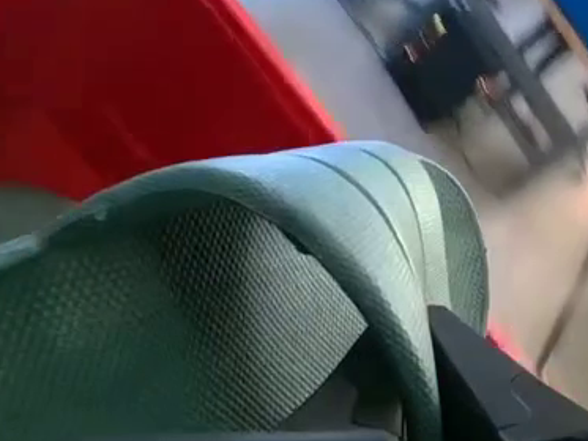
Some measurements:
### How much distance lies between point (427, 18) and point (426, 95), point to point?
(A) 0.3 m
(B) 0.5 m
B

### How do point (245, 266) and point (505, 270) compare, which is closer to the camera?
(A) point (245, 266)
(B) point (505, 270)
A

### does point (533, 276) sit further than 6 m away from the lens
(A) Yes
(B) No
B

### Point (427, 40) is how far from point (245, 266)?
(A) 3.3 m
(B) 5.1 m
A

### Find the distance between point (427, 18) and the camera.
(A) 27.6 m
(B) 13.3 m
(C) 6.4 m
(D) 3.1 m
D

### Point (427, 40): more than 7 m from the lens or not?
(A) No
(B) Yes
A

